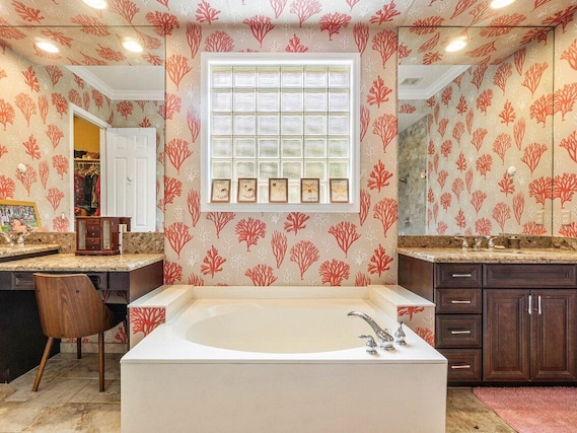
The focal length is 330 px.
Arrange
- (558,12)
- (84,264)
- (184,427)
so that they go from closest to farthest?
1. (184,427)
2. (84,264)
3. (558,12)

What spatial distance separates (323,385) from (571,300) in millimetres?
1685

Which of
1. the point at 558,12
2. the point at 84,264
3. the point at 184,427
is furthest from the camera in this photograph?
the point at 558,12

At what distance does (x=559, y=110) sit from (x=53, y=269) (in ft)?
12.0

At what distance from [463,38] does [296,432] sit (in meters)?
2.85

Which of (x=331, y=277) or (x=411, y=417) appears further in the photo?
(x=331, y=277)

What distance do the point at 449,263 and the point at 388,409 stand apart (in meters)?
0.97

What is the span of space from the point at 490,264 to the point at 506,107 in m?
1.35

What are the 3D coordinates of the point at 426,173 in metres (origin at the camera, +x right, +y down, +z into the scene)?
(1.06, -0.33, 2.54)

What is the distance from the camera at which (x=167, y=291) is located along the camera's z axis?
2280 millimetres

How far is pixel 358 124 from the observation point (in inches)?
97.6

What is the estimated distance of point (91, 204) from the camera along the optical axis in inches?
98.1

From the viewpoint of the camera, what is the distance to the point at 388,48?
249 cm

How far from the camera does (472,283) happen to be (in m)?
2.02

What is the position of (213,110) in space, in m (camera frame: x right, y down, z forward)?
(-0.58, -0.83, 2.54)

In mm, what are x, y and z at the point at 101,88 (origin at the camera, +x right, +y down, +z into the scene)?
(-1427, -977, 2494)

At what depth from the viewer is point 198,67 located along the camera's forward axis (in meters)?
2.47

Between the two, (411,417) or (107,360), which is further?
(107,360)

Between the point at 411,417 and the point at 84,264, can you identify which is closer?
the point at 411,417

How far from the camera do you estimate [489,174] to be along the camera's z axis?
2.58 metres

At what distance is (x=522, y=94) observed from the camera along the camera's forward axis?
2585 mm

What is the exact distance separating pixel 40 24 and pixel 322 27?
207 centimetres

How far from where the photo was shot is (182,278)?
8.22ft
